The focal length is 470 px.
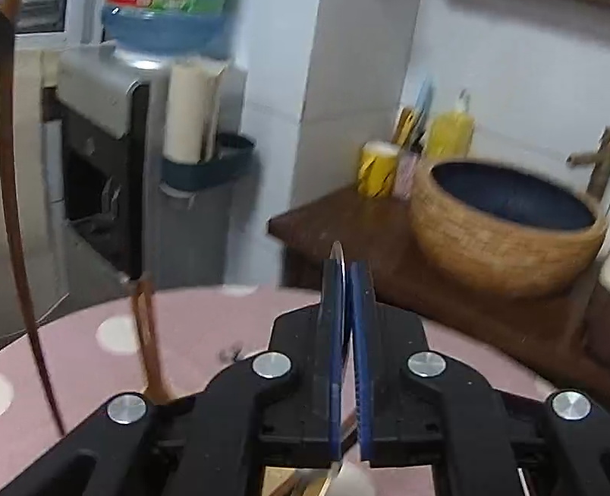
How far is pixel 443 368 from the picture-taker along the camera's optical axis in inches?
3.19

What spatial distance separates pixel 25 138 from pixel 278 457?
1075 mm

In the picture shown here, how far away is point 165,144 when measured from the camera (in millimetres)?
796

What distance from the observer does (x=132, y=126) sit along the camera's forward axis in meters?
0.754

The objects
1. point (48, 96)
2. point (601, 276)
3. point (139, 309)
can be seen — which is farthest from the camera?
point (48, 96)

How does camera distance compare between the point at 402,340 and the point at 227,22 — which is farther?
the point at 227,22

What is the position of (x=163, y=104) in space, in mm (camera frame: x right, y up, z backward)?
(-257, 246, -778)

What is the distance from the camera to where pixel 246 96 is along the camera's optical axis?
93.8 centimetres

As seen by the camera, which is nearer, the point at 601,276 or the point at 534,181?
the point at 601,276

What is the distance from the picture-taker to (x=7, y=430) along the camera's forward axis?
15.57 inches

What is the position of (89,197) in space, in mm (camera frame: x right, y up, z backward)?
(-528, 102, -1054)

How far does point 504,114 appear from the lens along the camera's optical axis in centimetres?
99.3

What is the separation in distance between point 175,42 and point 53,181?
0.479 m

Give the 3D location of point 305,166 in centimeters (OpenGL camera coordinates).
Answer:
(0.0, 16.6, -94.9)

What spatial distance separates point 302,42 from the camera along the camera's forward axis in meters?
0.808

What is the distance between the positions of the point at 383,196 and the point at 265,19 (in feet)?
1.583

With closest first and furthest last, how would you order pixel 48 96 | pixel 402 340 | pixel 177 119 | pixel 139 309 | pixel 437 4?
pixel 402 340 → pixel 139 309 → pixel 177 119 → pixel 48 96 → pixel 437 4

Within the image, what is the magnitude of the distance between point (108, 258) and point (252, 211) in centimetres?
34.2

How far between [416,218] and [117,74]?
0.597 meters

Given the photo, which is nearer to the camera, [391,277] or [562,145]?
[391,277]

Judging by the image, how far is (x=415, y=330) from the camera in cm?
9.8

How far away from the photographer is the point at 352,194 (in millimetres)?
1073

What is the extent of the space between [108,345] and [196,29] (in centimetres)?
59.4
